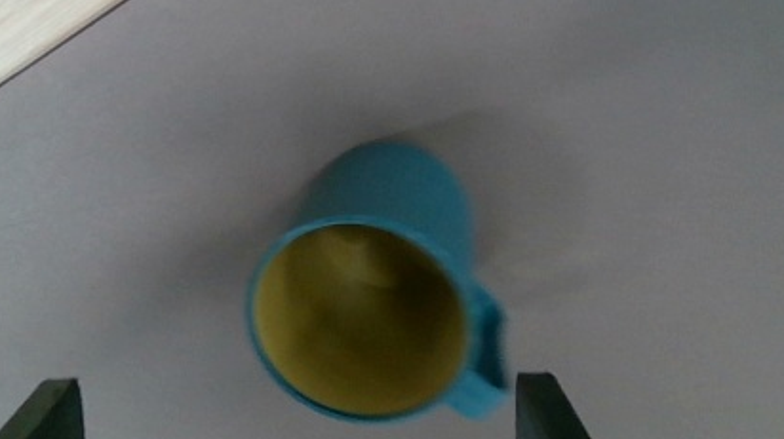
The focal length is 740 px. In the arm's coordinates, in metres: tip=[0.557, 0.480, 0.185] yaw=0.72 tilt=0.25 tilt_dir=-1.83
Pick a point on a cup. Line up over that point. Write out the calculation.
Cup: pixel (364, 297)
Going straight down, the gripper lands at: (398, 166)
Error right in the picture ≈ -0.015 m
Error up in the picture ≈ -0.063 m
Picture right, in the arm's axes = (cos(yaw), sin(yaw)) = (cos(0.72), sin(0.72)) = (0.752, 0.659)
Picture up, in the arm's axes = (-sin(yaw), cos(yaw)) = (-0.659, 0.752)
Move = error right × picture right + error up × picture up = -0.015 × (0.752, 0.659) + (-0.063) × (-0.659, 0.752) = (0.030, -0.057) m
Goal = tip + move = (0.557, 0.480) + (0.030, -0.057) = (0.587, 0.423) m
Length of the move = √(0.030² + (-0.057)²) = 0.064 m
Lined up before moving (within 0.02 m)? 0.064 ≥ 0.02, so no
